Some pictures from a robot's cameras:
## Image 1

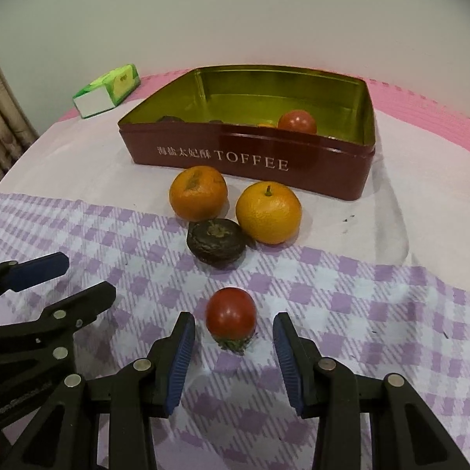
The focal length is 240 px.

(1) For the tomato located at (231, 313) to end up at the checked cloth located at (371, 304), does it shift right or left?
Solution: Right
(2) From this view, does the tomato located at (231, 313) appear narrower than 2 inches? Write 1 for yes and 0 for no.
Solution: 1
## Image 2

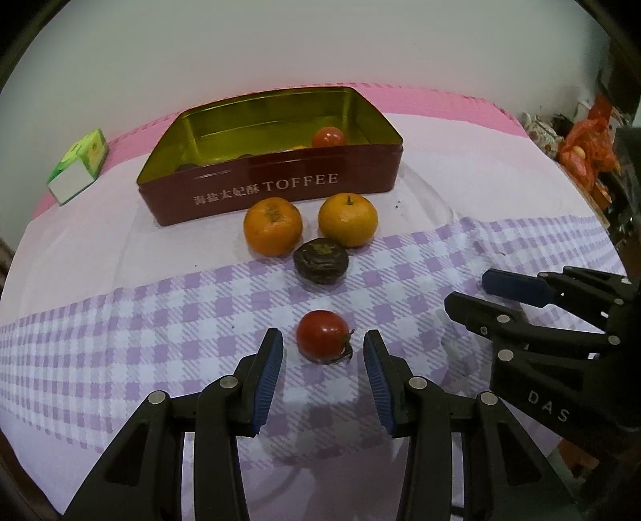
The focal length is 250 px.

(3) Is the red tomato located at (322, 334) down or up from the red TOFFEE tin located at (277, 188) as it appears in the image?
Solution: Down
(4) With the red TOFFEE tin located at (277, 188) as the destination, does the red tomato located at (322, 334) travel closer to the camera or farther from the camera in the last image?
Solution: Farther
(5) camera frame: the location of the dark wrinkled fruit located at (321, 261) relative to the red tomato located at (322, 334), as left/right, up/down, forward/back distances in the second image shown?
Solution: Left 0.0 inches, up 1.5 inches, forward 0.8 inches
